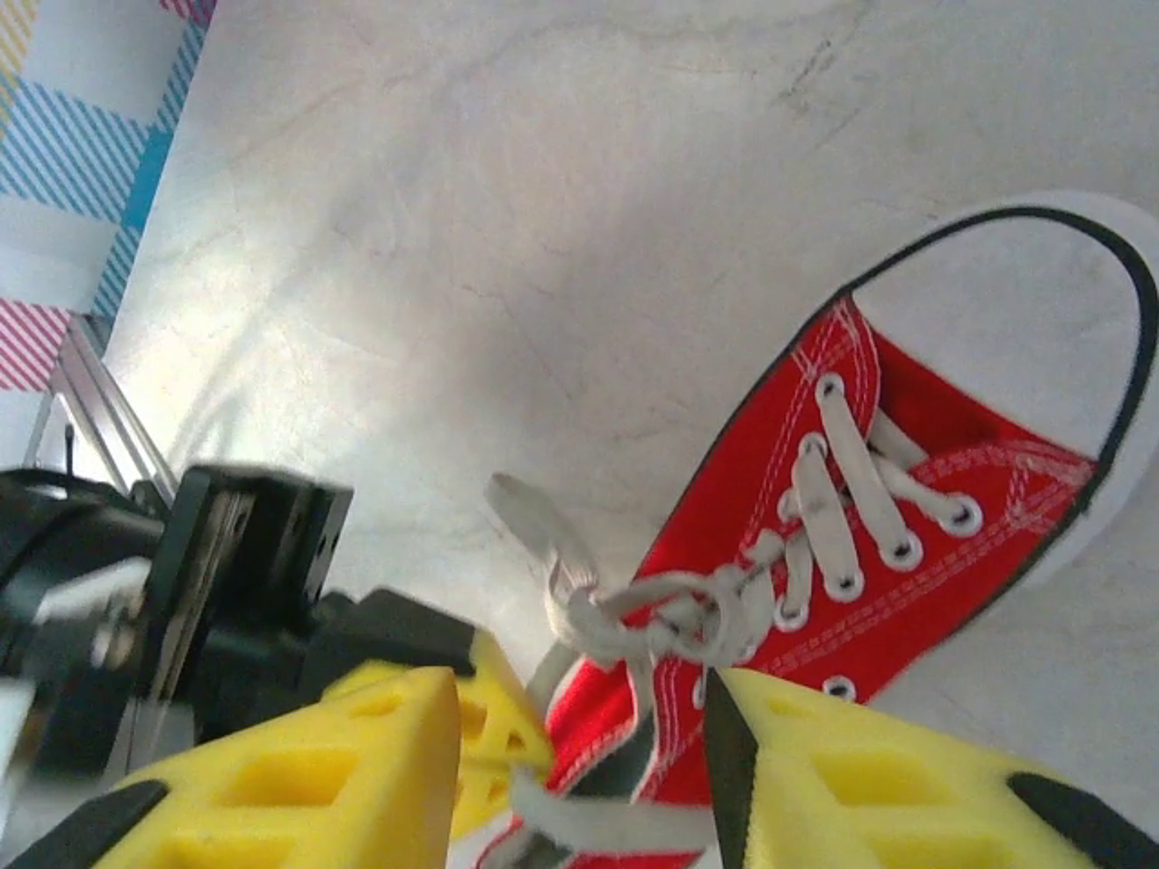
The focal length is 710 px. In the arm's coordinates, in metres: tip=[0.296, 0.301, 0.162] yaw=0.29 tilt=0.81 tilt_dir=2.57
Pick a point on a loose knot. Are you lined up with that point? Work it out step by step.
Loose knot: at (674, 618)
Going straight down, the gripper lands at: (816, 615)
Gap right in the image ≈ -0.031 m
Gap up in the image ≈ 0.000 m
Image right, in the arm's axes = (cos(yaw), sin(yaw)) = (cos(0.29), sin(0.29)) = (0.958, 0.286)
Image up, in the arm's axes = (-sin(yaw), cos(yaw)) = (-0.286, 0.958)
Move = gap right × image right + gap up × image up = -0.031 × (0.958, 0.286) + 0.000 × (-0.286, 0.958) = (-0.030, -0.009) m
Target = tip + move = (0.296, 0.301) + (-0.030, -0.009) = (0.266, 0.292) m
Length of the move = √((-0.030)² + (-0.009)²) = 0.031 m
Lined up (within 0.02 m)? 0.031 ≥ 0.02, so no
